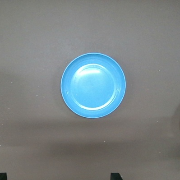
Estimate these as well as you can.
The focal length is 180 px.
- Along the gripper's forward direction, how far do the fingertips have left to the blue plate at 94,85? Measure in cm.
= 39.3
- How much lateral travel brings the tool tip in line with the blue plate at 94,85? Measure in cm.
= right: 8.3
